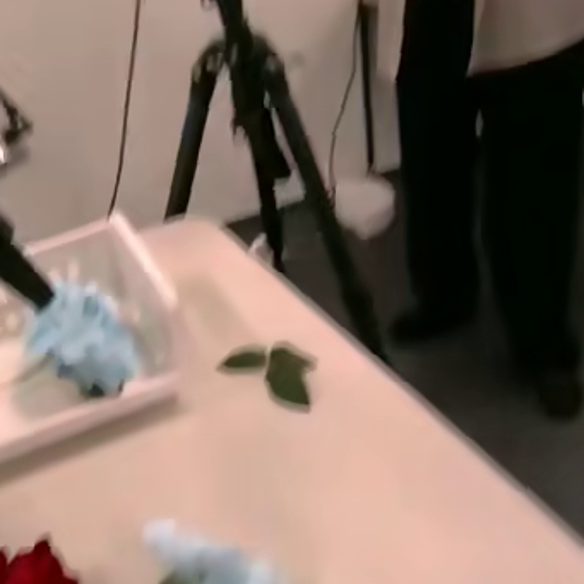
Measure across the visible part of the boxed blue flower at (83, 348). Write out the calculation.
Actual size ≈ 10.7 cm
Opposite edges: (62, 378), (114, 305)
Size in pixels = √((114 − 62)² + (378 − 305)²) = 90 px
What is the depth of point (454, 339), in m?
1.94
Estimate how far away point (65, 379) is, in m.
0.81
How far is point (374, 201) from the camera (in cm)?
255.2
